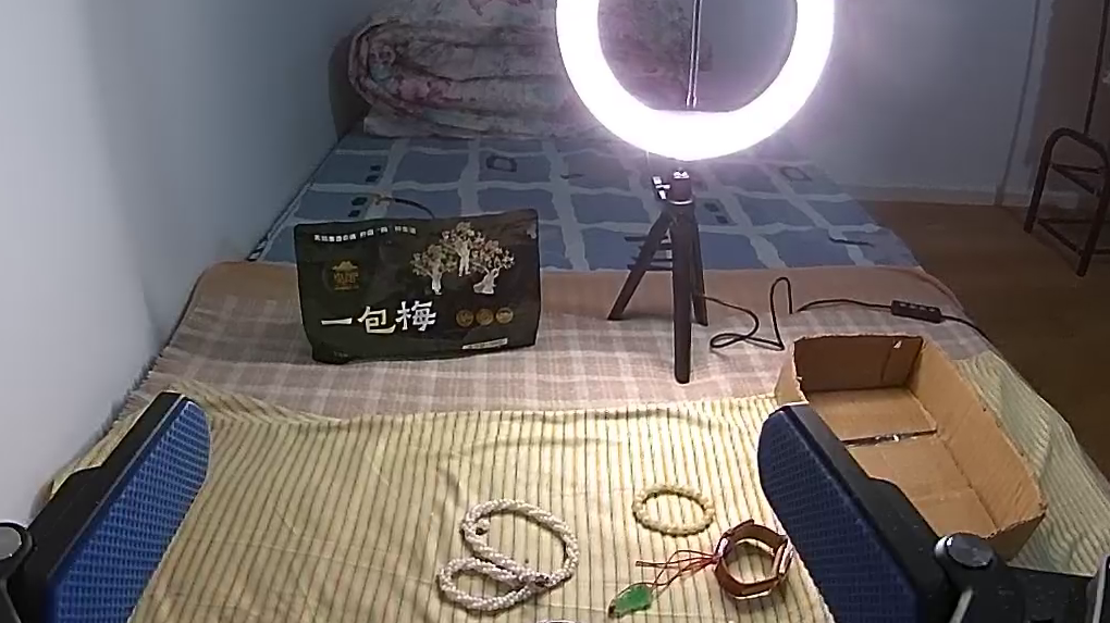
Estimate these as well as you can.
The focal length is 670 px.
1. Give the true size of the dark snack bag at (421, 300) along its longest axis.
24.1 cm
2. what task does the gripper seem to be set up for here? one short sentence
It looks set up to pick up the jewellery on the striped cloth, maybe to put it in the open cardboard box.
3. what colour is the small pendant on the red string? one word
Green
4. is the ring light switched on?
Yes, it's on
